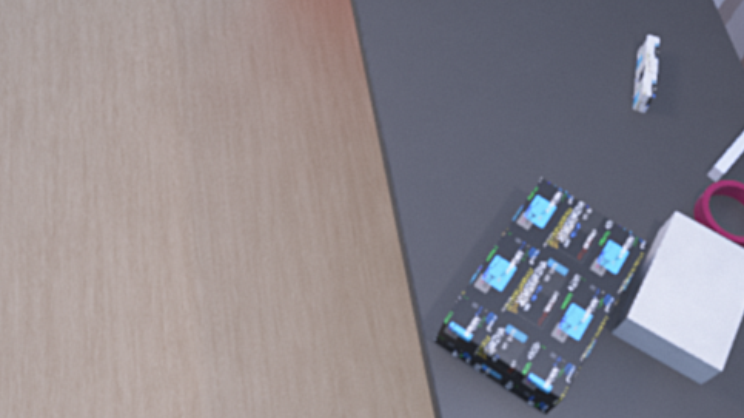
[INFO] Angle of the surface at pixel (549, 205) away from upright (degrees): 90
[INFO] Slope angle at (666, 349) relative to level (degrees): 89
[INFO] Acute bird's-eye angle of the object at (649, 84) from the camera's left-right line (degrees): 77
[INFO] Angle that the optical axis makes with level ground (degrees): 59
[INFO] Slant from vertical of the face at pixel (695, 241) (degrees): 90
